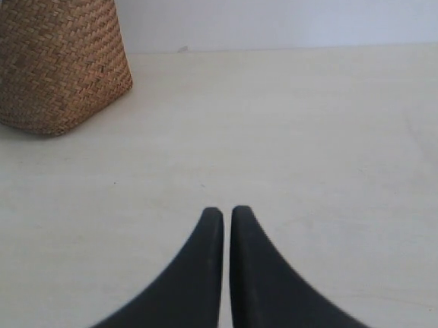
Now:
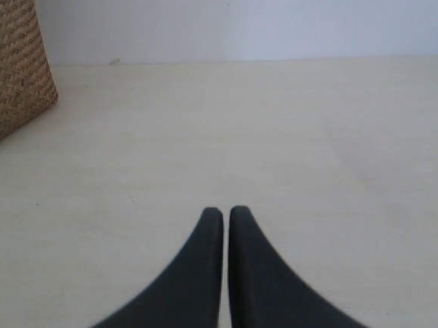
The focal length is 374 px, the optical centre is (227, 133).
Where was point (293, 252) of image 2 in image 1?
[368, 247]
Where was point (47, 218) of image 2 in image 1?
[124, 196]
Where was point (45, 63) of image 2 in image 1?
[122, 51]
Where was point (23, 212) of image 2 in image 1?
[102, 190]
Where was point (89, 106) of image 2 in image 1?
[160, 92]
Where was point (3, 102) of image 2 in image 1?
[85, 88]
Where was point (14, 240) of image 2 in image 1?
[95, 215]
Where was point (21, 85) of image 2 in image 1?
[101, 71]
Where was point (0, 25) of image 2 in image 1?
[83, 14]
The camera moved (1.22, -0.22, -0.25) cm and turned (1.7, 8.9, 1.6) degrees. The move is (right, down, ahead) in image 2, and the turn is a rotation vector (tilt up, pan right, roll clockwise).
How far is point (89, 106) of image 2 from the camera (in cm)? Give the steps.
In image 1: (160, 92)
Lens distortion: small
Without the rotation = (160, 92) rotated by (-1.7, -8.9, -1.6) degrees = (97, 105)
Parallax in x = 97 - 89 = 8 px, too small to triangulate
Depth ≈ 57.4 cm
